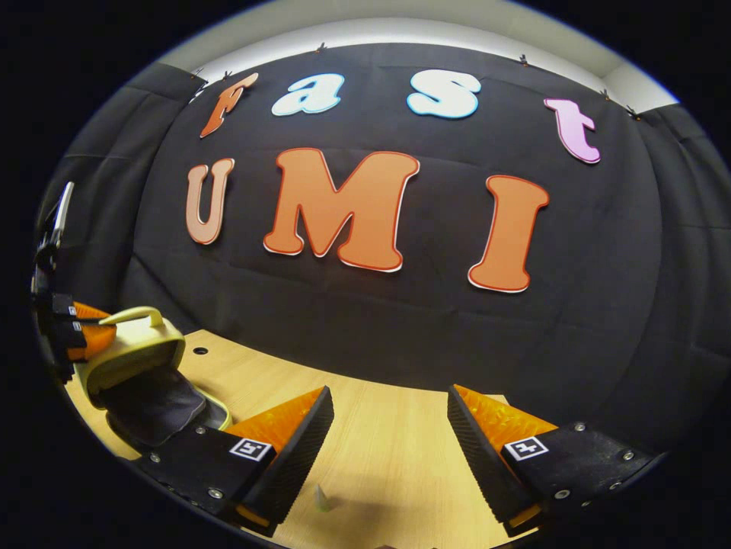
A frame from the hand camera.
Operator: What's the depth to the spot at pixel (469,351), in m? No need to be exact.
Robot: 0.53
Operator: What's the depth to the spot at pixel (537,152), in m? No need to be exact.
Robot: 0.40
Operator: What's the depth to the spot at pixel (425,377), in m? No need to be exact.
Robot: 0.58
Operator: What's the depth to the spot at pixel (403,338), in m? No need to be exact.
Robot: 0.57
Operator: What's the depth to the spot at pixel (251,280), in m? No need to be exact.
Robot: 0.64
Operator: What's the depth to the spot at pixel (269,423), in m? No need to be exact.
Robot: 0.09
